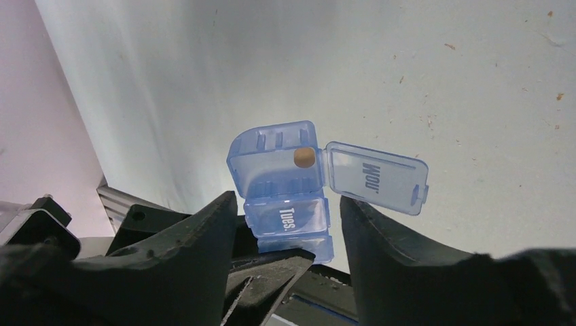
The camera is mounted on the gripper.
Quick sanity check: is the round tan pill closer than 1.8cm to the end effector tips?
No

